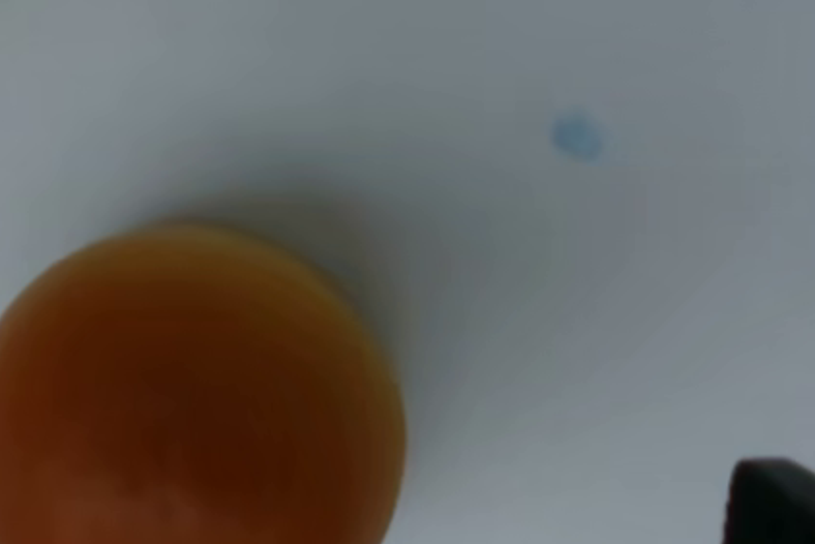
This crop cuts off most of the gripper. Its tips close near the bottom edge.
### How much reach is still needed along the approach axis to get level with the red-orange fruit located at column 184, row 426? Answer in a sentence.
Moving straight along its axis, the tool tip reaches the level of the red-orange fruit located at column 184, row 426 after 3.8 cm.

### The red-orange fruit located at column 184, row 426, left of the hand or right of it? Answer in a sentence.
Relative to my fingers, the red-orange fruit located at column 184, row 426 is on my left.

